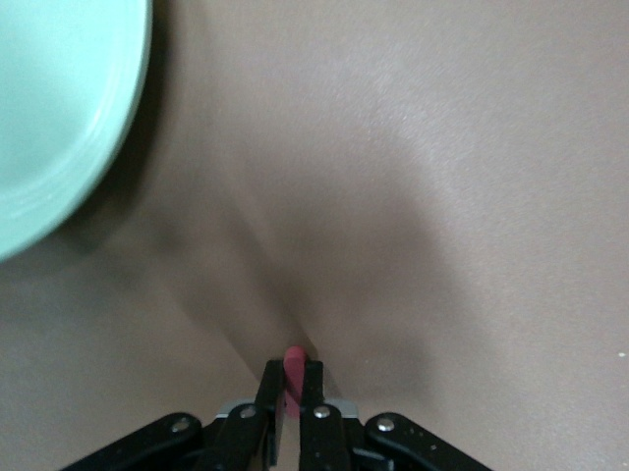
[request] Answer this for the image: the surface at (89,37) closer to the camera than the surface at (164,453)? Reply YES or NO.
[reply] NO
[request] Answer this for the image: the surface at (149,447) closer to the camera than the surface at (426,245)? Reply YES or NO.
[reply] YES
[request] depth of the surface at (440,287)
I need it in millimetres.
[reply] Looks like 150 millimeters.
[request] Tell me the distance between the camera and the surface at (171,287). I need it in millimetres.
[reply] 161 millimeters, roughly.
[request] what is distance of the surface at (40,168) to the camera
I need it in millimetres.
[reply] 150 millimeters, roughly.
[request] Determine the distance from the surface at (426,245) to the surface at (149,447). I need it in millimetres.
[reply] ~112 millimeters
